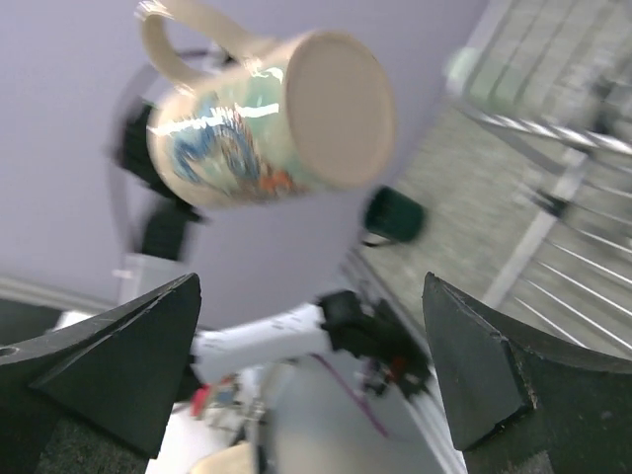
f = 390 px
- Find which of point (10, 287) and point (436, 265) lies farther from the camera.
= point (10, 287)
- Using depth, how far is point (436, 265) from point (342, 76), in centimetres? Leave out the unit.
= 50.2
- For point (344, 340) and point (342, 76), which is farther from the camera?
= point (344, 340)
- What's the depth to point (121, 62), in centimetres? Leave out the unit.
= 65.0
